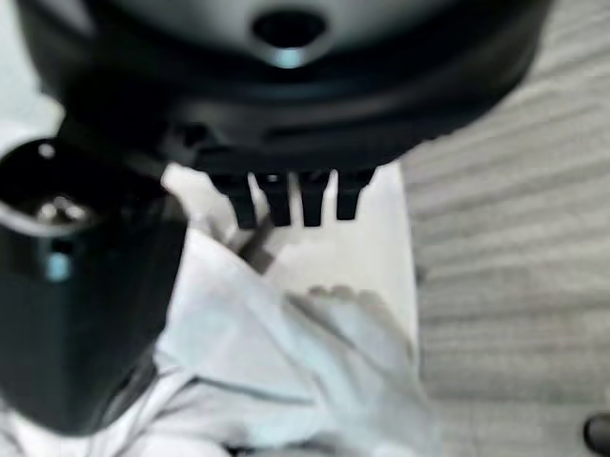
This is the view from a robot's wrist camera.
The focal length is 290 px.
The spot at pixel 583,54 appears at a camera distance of 23.2 inches.
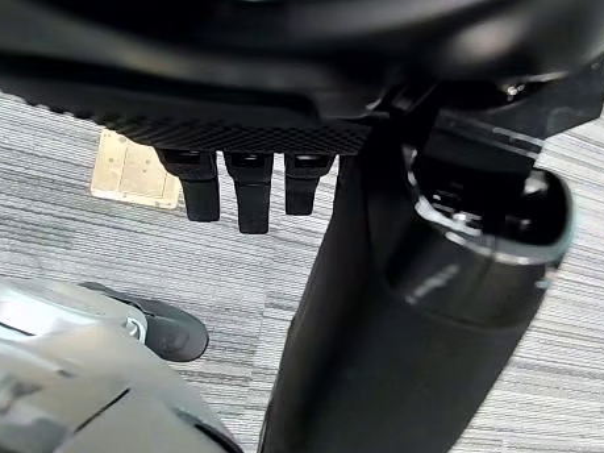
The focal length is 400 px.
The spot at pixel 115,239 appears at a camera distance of 21.4 inches.
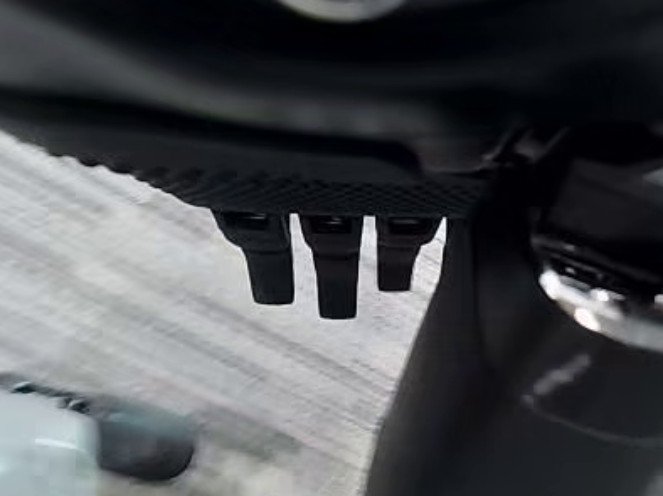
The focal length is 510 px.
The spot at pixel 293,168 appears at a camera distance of 3.0 inches.
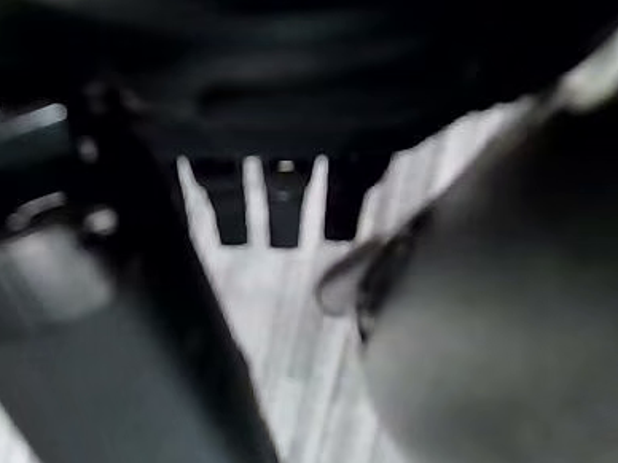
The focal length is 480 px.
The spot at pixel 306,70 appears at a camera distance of 2.1 inches.
